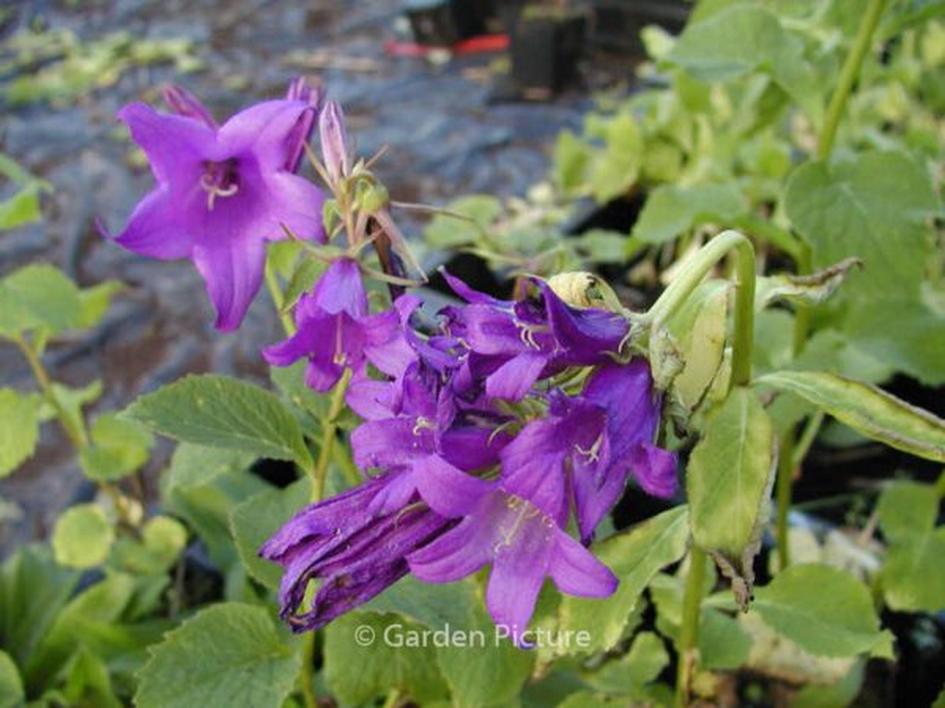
How wide does the hand have to open to take the plant pot @ (547, 51)? Answer: 8.5 cm
the open purple blossom @ (222, 191) or the plant pot @ (547, 51) nearer to camera Answer: the open purple blossom
How far apart are the green leaf @ (733, 483) and the plant pot @ (547, 51) in real space, point to point? Answer: 98.5 cm
How wide is the open purple blossom @ (222, 191) where the fingers would close on it? Answer: 5.3 cm
Measure longest side of the green leaf @ (733, 483). Answer: 4.8 cm
Hey, how wide's the green leaf @ (733, 483)? Answer: 1.9 cm
